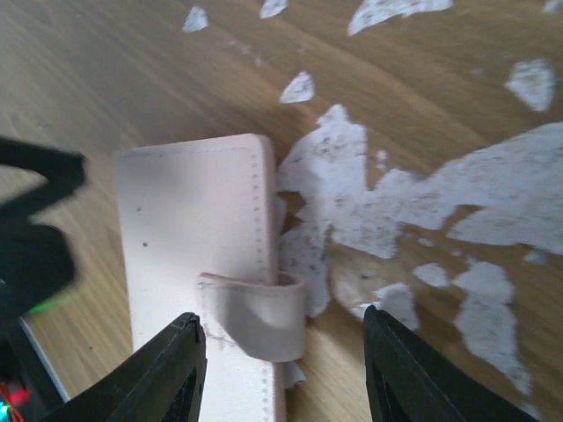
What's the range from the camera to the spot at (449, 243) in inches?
3.3 inches
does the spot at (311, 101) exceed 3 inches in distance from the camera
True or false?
true
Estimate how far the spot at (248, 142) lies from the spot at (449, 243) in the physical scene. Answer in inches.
2.2 inches
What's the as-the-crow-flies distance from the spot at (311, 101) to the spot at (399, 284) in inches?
2.2 inches
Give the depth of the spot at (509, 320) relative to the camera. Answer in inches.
3.1 inches
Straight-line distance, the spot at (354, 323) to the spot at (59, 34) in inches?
7.8 inches
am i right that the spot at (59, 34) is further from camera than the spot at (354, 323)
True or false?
true
